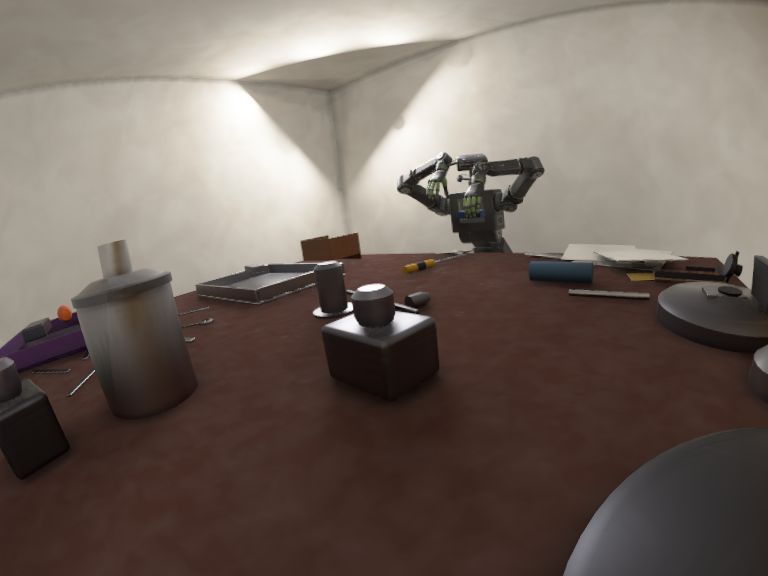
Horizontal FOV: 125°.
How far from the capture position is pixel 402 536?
234 millimetres

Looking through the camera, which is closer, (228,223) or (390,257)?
(390,257)

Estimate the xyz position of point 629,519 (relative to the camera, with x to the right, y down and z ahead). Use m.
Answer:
(0.160, 0.151, 0.155)

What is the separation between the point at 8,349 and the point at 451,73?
3.05 meters

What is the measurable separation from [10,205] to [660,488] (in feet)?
8.88

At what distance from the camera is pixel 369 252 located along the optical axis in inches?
129.92

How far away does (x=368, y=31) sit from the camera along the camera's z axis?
194.2cm

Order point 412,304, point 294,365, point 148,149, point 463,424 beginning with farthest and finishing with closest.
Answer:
1. point 148,149
2. point 412,304
3. point 294,365
4. point 463,424

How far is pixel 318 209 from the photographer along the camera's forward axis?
10.198 feet

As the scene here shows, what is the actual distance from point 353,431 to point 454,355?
23.5cm

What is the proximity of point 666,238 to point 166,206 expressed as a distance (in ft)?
10.73

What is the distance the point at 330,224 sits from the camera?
322.9cm

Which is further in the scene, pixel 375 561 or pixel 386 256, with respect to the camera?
pixel 386 256

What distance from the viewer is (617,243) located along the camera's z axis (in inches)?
74.91

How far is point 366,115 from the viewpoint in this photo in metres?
2.90

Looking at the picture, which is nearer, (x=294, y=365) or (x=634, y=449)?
(x=634, y=449)

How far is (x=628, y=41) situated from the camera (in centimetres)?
143.8

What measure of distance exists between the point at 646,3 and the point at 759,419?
2514 mm

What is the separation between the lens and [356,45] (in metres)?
2.14

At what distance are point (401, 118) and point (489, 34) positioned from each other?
1011 millimetres

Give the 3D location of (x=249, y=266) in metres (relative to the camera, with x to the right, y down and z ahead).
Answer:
(-0.599, -0.096, 1.491)

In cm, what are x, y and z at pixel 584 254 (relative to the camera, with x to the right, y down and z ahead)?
(72.8, -12.2, 113.4)

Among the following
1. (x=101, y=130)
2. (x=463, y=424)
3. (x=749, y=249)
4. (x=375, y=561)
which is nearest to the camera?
(x=375, y=561)
